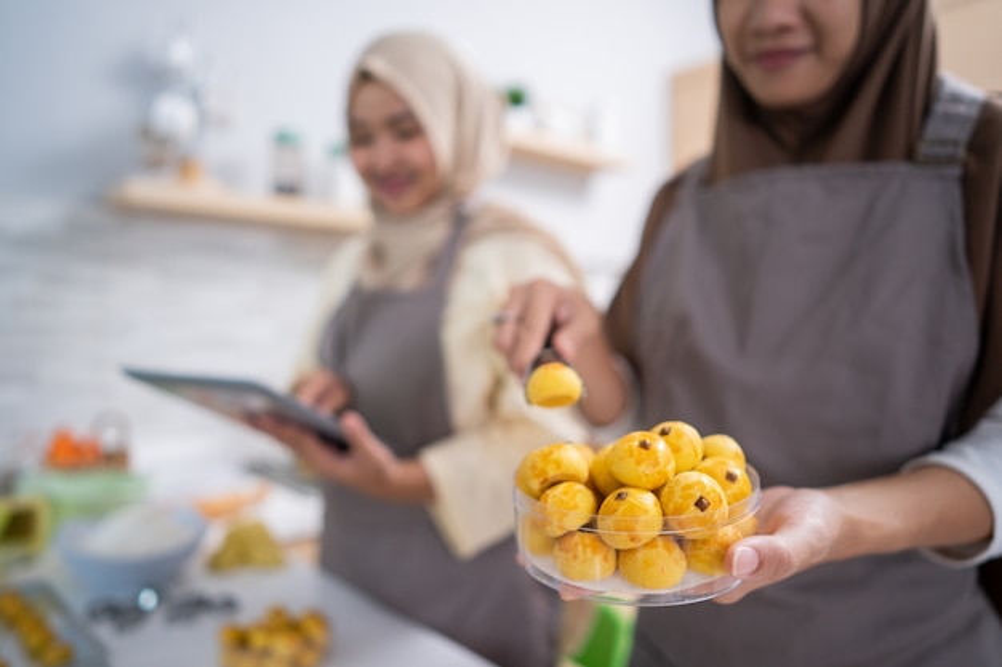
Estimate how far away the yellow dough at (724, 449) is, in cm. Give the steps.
Edges: (702, 443), (745, 455)
Actual span ≈ 2.2 cm
Apparent span = sqrt((745 - 702)^2 + (455 - 443)^2) = 45 px
Focal length ≈ 670 px
Depth = focal length * actual span / apparent span = 670 * 2.2 / 45 = 32.8 cm
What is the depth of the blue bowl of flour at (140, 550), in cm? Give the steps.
Edges: (64, 560), (206, 522)
Actual span ≈ 18.6 cm
Apparent span = sqrt((206 - 64)^2 + (560 - 522)^2) = 147 px
Depth = focal length * actual span / apparent span = 670 * 18.6 / 147 = 84.8 cm
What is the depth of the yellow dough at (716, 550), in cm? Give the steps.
Edges: (686, 541), (738, 541)
Actual span ≈ 2.2 cm
Apparent span = 738 - 686 = 52 px
Depth = focal length * actual span / apparent span = 670 * 2.2 / 52 = 28.3 cm
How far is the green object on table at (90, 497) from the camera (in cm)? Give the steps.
Edges: (18, 492), (146, 490)
Actual span ≈ 23.5 cm
Apparent span = sqrt((146 - 18)^2 + (492 - 490)^2) = 128 px
Depth = focal length * actual span / apparent span = 670 * 23.5 / 128 = 123.0 cm
